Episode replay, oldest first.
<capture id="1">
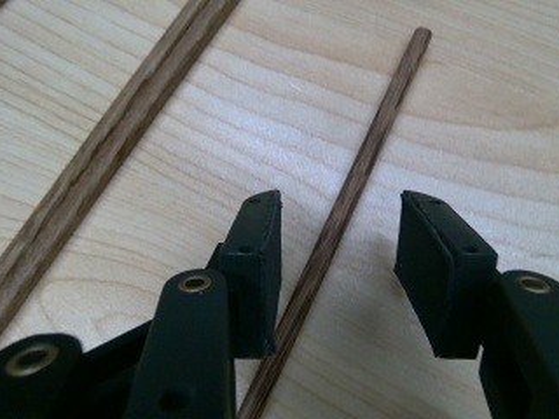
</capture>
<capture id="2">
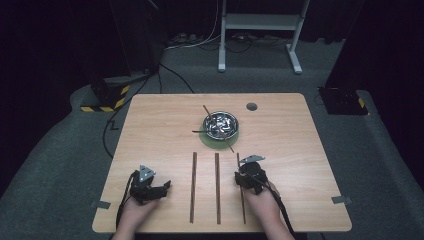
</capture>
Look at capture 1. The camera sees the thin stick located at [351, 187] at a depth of 12.1 centimetres.
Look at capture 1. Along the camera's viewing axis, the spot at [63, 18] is 15.4 centimetres out.
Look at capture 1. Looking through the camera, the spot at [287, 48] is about 14.2 centimetres away.
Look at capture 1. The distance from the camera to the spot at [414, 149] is 12.5 centimetres.
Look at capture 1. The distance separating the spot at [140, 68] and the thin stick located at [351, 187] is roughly 8.5 centimetres.
